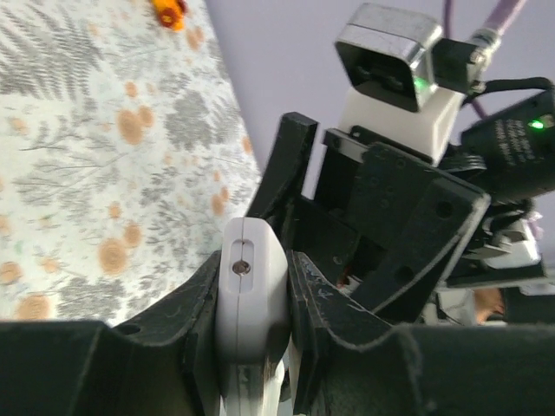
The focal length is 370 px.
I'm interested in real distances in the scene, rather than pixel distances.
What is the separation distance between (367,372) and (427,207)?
0.13 meters

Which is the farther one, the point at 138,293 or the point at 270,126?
the point at 270,126

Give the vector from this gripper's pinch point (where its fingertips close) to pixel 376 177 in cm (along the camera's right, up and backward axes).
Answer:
(5.7, 3.6, -4.4)

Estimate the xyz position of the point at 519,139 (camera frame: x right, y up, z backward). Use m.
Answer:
(0.134, 0.038, -0.209)

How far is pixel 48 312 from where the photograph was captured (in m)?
0.33

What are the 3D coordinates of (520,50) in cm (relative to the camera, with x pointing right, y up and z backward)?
(42.9, 27.8, -66.7)

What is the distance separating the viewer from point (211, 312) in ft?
0.31

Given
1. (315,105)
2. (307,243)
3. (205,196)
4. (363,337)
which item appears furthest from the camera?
(315,105)

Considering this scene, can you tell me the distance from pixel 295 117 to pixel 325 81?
24.02 inches

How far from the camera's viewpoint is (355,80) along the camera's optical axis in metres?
0.20

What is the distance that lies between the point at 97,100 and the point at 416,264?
411mm

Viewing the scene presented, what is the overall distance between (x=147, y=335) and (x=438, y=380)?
0.172ft

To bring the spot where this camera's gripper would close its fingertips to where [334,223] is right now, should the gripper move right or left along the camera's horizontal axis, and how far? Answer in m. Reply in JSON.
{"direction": "right", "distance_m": 0.039}

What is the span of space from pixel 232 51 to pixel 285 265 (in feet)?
2.53

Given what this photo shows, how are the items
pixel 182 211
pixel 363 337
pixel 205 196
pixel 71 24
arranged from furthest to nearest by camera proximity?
1. pixel 205 196
2. pixel 182 211
3. pixel 71 24
4. pixel 363 337

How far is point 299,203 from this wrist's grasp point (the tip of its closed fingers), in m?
0.08

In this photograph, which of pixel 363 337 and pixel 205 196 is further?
pixel 205 196

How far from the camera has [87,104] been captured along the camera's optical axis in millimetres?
416

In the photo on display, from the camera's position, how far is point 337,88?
770 mm

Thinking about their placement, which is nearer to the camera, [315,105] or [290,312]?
[290,312]

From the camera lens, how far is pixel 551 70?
2.189 feet

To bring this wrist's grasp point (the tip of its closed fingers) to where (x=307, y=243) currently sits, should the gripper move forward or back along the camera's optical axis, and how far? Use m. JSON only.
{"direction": "forward", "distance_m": 0.085}

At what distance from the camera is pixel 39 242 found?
335 mm

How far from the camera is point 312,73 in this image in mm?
771

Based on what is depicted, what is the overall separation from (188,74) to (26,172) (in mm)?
370

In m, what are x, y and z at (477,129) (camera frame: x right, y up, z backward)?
(0.122, 0.048, -0.231)

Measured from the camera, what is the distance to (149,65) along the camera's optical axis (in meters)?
0.54
